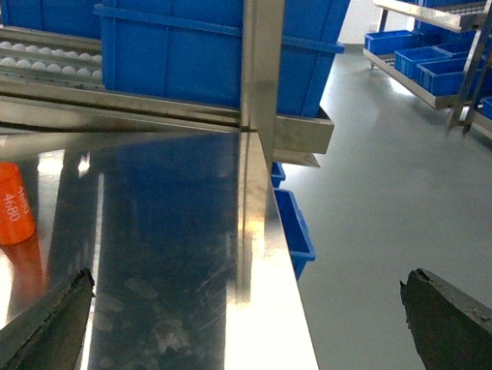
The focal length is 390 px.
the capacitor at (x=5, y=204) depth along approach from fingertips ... 27.4 centimeters
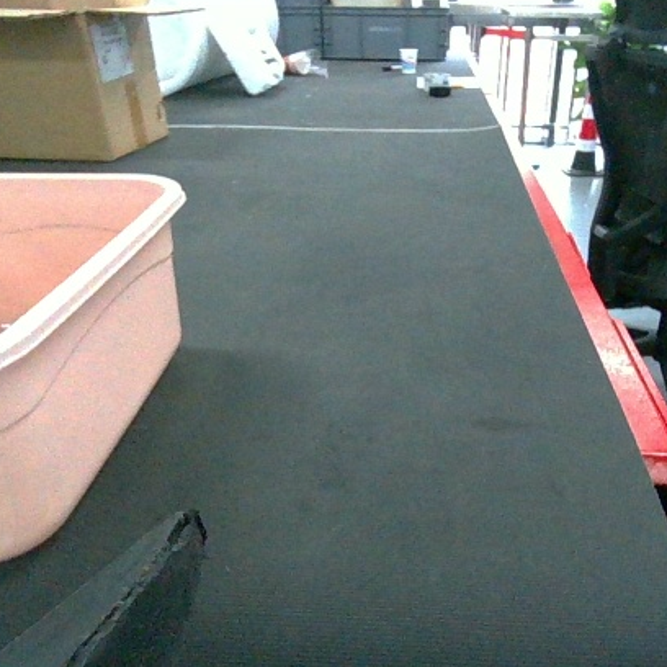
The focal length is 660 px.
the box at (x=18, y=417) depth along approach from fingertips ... 19.7 centimeters
